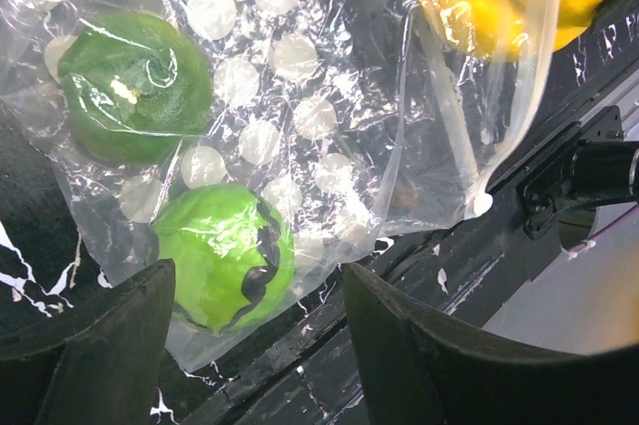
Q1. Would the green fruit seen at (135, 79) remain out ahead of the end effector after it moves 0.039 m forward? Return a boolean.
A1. True

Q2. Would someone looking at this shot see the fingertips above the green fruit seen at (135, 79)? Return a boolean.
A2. False

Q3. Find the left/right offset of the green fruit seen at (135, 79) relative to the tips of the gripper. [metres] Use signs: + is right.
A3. -0.054

